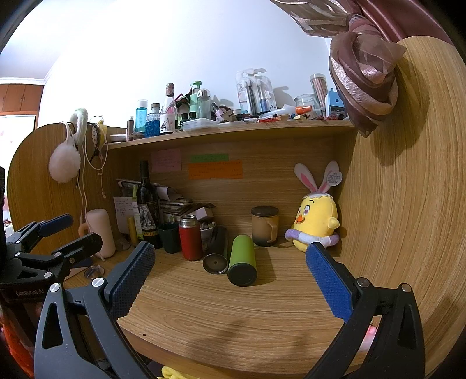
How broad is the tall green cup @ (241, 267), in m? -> I'd put it at 0.059 m.
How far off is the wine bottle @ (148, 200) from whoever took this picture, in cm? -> Its depth is about 53.1 cm.
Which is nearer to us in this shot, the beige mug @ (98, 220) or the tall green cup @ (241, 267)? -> The tall green cup is in front.
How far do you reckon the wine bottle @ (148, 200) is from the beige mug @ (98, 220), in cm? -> Looks like 18.2 cm.
